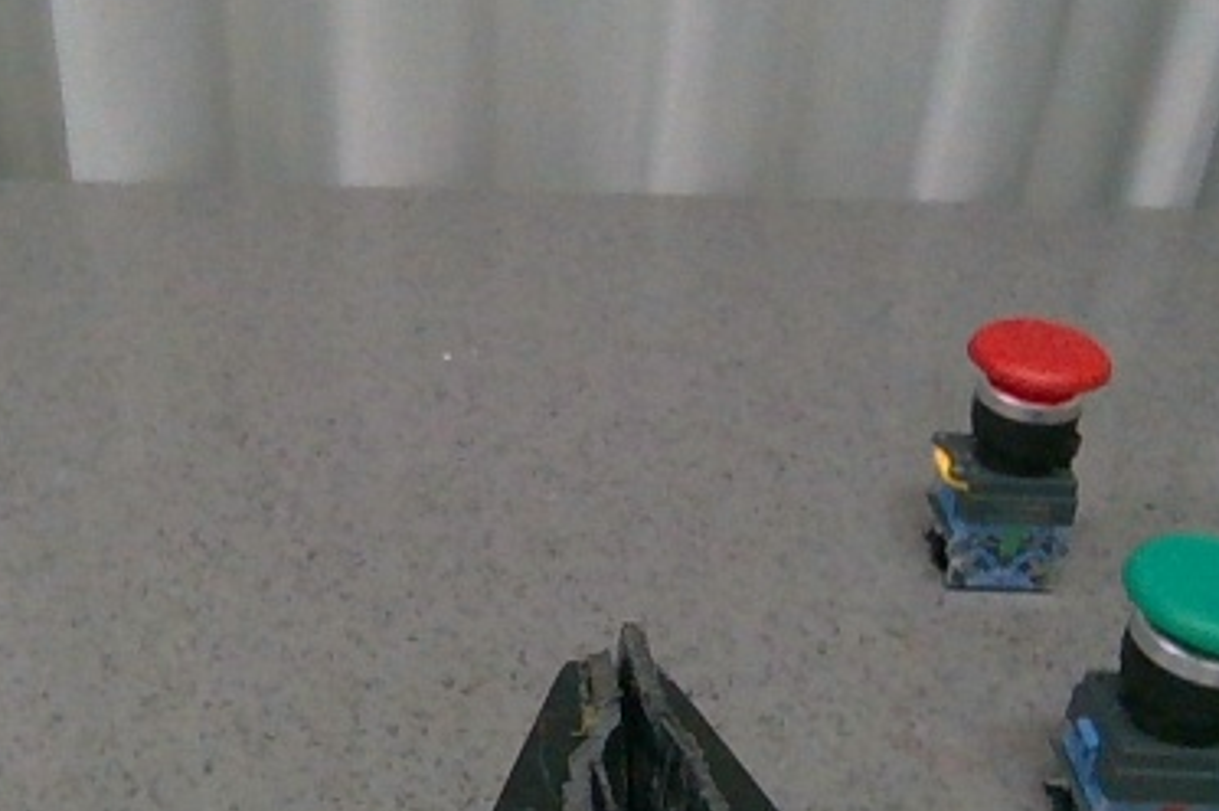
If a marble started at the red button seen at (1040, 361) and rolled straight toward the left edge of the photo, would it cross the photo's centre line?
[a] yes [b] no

a

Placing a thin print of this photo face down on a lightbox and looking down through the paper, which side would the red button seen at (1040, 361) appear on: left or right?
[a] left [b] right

a

